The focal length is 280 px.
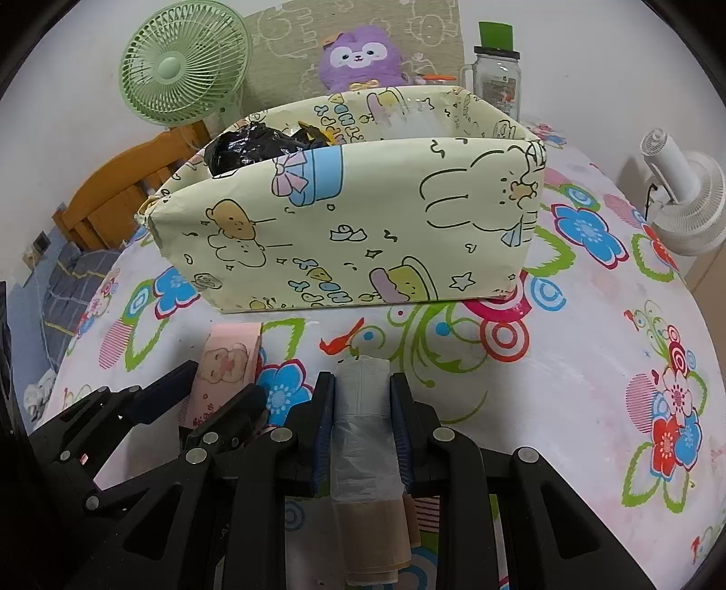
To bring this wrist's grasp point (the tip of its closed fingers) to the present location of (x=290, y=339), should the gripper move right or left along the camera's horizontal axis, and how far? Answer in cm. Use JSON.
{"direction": "left", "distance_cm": 4.3}

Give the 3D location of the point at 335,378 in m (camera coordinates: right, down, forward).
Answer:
(-0.011, 0.029, 0.118)

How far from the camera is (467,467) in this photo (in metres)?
0.06

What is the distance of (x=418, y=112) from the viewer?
0.18 meters

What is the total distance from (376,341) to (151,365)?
0.17 metres

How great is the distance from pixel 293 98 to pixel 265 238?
0.51 m

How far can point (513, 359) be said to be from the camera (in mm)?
132

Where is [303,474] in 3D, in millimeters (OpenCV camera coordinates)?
(-16, 45, 66)

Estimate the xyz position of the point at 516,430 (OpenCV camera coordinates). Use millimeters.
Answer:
(75, 57, 110)

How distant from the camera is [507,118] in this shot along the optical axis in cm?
9.9

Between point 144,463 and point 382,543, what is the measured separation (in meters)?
0.16

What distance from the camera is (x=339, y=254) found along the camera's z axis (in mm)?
126

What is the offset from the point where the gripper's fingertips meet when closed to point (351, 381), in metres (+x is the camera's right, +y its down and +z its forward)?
(-0.005, -0.008, -0.017)

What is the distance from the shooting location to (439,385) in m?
0.13

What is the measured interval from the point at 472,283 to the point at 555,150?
338 mm

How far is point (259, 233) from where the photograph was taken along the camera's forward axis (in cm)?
11.4

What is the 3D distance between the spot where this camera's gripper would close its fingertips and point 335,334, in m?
0.04

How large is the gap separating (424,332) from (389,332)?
2.0 centimetres

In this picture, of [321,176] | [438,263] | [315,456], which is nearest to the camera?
[315,456]

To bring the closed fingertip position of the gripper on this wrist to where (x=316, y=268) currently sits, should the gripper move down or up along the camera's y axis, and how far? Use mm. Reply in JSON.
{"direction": "up", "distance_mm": 57}

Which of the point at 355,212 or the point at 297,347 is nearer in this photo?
the point at 355,212

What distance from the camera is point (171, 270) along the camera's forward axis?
0.776 ft

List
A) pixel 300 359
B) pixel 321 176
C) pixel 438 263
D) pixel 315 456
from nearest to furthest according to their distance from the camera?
pixel 315 456 < pixel 321 176 < pixel 438 263 < pixel 300 359

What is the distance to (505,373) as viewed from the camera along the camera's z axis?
0.13m

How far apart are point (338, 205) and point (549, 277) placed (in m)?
0.15

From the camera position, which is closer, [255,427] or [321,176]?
[321,176]

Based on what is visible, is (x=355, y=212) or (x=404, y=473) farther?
(x=355, y=212)
